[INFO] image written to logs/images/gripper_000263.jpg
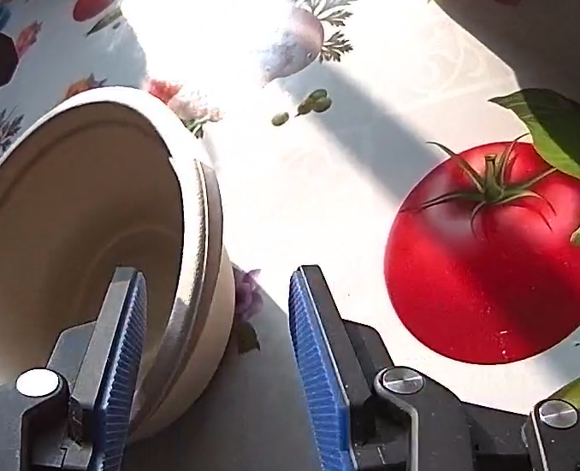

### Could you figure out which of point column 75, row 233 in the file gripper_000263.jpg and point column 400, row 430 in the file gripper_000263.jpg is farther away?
point column 75, row 233 in the file gripper_000263.jpg

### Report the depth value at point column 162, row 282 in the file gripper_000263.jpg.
7.5 inches

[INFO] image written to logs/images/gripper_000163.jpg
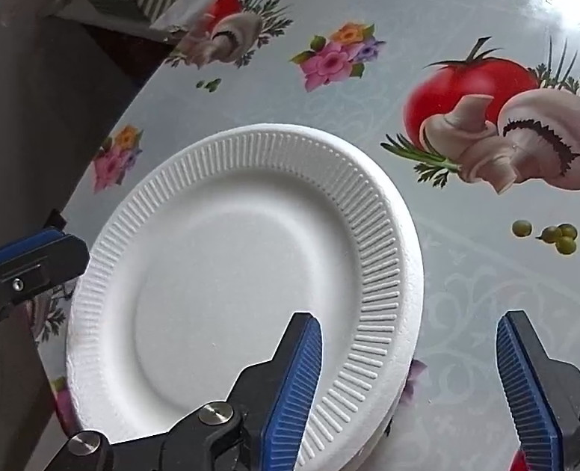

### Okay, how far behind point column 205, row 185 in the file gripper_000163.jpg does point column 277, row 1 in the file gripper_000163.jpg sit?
3.5 inches

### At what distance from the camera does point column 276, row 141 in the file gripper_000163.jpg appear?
8.5 inches

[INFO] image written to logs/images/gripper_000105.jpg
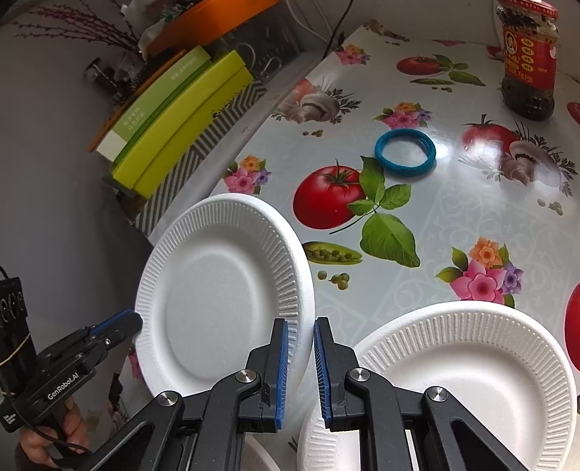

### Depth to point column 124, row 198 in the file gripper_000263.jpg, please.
7.6 inches

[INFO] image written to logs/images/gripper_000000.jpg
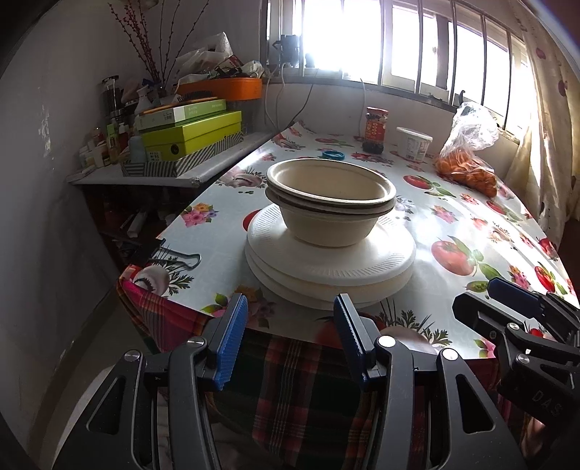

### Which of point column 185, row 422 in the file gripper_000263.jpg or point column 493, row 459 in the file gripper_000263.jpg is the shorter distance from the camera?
point column 493, row 459 in the file gripper_000263.jpg

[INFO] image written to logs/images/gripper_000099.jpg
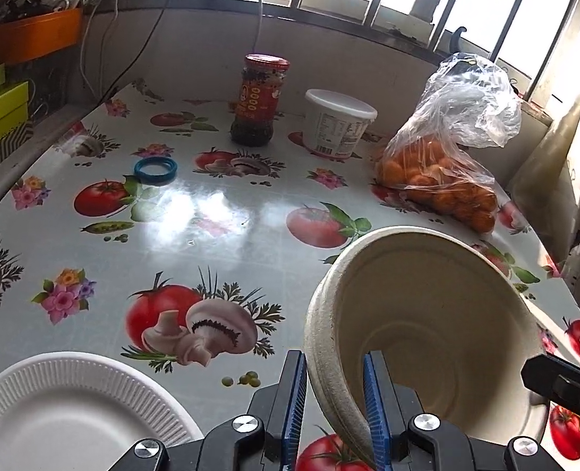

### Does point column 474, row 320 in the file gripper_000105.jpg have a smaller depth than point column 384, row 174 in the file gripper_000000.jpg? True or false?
true

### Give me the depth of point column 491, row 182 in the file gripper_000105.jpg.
5.9 inches

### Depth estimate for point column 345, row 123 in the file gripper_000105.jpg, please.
10.1 inches

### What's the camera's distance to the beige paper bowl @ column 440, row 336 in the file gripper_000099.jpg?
6.6 inches

